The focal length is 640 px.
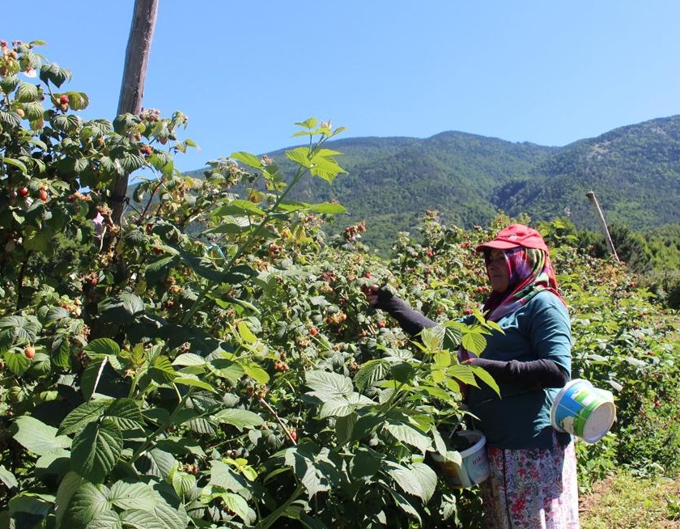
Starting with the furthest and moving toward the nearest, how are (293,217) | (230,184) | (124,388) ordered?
1. (293,217)
2. (230,184)
3. (124,388)

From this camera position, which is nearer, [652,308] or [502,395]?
[502,395]

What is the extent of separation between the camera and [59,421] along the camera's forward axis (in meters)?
1.69

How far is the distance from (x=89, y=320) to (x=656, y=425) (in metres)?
4.58

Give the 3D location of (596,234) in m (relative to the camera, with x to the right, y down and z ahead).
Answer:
(13.53, -1.60, 33.95)

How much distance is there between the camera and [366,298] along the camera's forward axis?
290 centimetres

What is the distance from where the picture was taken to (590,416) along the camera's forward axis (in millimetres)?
2123

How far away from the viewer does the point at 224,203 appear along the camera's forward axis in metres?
2.42

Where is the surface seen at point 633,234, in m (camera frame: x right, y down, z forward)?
(18.27, -1.83, 40.01)

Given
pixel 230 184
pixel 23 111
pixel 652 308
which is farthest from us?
pixel 652 308

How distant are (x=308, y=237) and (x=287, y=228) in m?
0.54

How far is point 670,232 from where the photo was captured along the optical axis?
180 ft

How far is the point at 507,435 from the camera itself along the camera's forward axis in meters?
2.30

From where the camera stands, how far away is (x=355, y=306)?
3023mm

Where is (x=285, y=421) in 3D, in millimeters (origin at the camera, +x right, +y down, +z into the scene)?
(-188, 541, 2205)

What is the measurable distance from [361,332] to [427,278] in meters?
1.21

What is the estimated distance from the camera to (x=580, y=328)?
4.47 metres

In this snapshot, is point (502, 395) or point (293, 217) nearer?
point (502, 395)

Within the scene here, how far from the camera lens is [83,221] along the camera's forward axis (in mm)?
2163

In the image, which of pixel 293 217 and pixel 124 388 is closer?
pixel 124 388

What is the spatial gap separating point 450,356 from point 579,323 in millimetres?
3259

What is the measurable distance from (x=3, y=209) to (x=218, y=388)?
0.87 meters

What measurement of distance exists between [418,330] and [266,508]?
36.5 inches
